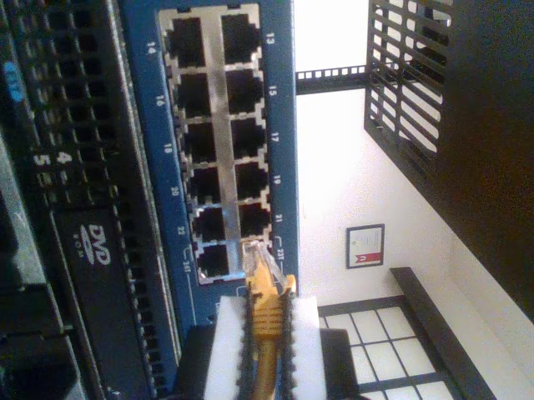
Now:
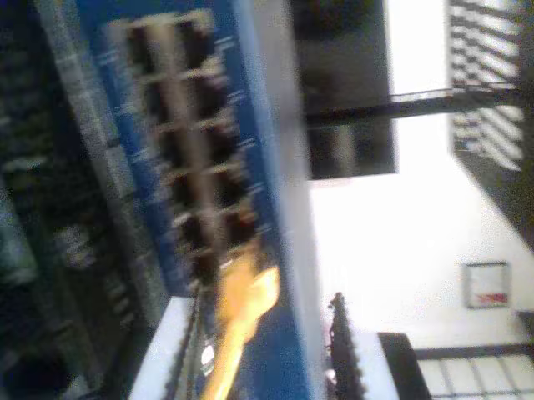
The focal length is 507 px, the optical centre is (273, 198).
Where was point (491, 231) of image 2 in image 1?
[370, 196]
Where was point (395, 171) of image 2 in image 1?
hidden
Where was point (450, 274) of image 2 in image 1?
[333, 237]
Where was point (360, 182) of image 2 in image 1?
hidden
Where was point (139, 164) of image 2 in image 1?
[164, 155]
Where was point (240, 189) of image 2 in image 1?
[261, 180]
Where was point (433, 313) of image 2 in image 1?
[317, 274]
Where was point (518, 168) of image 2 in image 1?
[434, 148]
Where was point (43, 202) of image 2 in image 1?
[66, 195]
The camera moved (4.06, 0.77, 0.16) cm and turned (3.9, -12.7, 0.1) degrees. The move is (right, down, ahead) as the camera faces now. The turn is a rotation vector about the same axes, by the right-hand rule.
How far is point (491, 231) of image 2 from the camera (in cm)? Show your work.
In image 1: (370, 196)
Lens distortion: small
Corrected for the turn = (370, 196) rotated by (-3.9, 12.7, -0.1) degrees = (494, 232)
Parallax in x = 494 - 491 = 3 px, too small to triangulate
Depth by eye ~ 405.9 cm
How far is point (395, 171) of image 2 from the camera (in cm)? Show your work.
In image 1: hidden, so can't triangulate
Depth by eye ~ 371.7 cm
